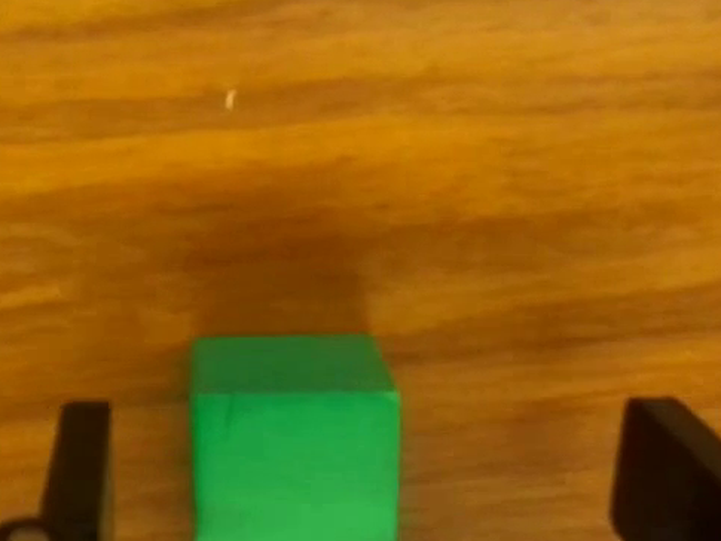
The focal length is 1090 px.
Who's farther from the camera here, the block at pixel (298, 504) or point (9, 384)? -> point (9, 384)
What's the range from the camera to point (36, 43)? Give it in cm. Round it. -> 17
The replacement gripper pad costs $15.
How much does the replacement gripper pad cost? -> $15
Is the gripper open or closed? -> It's open.
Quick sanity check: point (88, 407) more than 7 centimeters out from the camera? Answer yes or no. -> Yes
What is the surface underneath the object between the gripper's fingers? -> The green block is resting on a brown wooden surface.
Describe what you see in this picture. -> A plain green block sits on a wood-grain surface between the two dark fingers of a gripper, with a small pale speck further away.
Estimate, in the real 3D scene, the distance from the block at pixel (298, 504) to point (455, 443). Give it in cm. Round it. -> 4
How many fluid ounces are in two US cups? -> 16 fluid ounces
